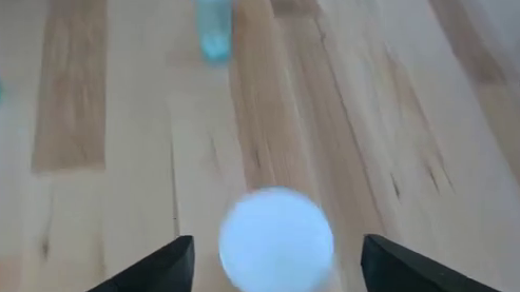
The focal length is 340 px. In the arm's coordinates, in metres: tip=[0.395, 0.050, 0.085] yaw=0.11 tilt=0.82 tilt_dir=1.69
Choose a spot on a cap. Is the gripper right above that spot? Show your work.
Cap: at (276, 244)
Going straight down, the gripper lands at: (277, 266)
Offset right in the picture: about 0.000 m
Offset up in the picture: about 0.009 m
Picture right, in the arm's axes = (cos(yaw), sin(yaw)) = (cos(0.11), sin(0.11)) = (0.994, 0.110)
Picture up, in the arm's axes = (-sin(yaw), cos(yaw)) = (-0.110, 0.994)
Move = offset right * picture right + offset up * picture up = 0.000 * (0.994, 0.110) + 0.009 * (-0.110, 0.994) = (-0.001, 0.009) m
Goal = tip + move = (0.395, 0.050) + (-0.001, 0.009) = (0.394, 0.059) m
Distance to move = sqrt((-0.001)^2 + 0.009^2) = 0.009 m
Lined up (within 0.02 m)? 0.009 < 0.02, so yes
